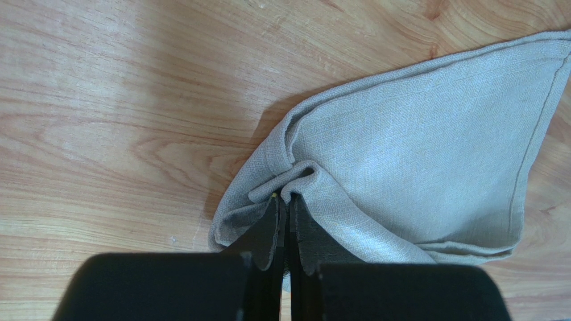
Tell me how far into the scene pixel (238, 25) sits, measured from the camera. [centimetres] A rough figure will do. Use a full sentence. The camera sees pixel (238, 25) at a depth of 11 centimetres.
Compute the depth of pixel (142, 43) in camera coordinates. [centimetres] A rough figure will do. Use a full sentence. Measured from the camera, pixel (142, 43) is 10 centimetres away.
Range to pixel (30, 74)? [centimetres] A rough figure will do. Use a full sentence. In camera coordinates, pixel (30, 74) has a depth of 9 centimetres.
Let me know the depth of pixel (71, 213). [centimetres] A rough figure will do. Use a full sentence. In this image, the depth of pixel (71, 213) is roughly 12 centimetres.
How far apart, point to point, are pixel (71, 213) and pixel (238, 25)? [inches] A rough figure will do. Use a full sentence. In the real scene, pixel (71, 213) and pixel (238, 25) are separated by 4 inches, point to point.
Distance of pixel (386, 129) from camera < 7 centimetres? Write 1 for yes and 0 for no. 0
